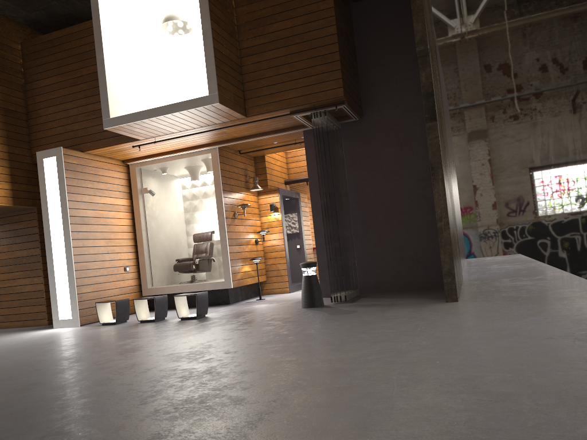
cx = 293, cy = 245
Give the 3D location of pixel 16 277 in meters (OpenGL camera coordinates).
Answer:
(-5.28, -0.60, -9.69)

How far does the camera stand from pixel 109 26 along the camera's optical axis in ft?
26.3

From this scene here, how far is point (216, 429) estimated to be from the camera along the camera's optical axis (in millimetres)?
2502

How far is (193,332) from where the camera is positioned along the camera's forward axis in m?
6.32

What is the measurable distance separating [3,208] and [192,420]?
27.0 ft

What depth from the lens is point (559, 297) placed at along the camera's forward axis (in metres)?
5.85

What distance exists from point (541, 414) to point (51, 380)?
370 centimetres

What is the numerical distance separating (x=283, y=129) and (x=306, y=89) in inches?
54.7

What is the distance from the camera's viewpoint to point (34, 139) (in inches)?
373

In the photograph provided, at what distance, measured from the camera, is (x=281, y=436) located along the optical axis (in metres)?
2.31

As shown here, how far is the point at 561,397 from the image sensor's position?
7.99ft

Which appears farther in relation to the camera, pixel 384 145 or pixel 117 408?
pixel 384 145

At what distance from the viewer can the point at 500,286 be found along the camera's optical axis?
25.3 feet

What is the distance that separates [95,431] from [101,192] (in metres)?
7.50

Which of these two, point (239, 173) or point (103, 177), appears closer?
point (103, 177)

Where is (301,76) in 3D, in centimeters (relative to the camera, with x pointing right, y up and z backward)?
(13, 257, -772)

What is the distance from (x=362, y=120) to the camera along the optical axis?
884 centimetres

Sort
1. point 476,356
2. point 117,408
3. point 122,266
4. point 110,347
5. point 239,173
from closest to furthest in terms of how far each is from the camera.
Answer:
point 117,408 < point 476,356 < point 110,347 < point 122,266 < point 239,173

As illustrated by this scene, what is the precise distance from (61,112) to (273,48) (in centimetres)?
421

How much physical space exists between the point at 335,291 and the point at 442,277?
1.90 metres

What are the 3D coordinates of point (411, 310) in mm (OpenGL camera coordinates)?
(1432, -785, -6142)

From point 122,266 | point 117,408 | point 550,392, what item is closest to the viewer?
point 550,392
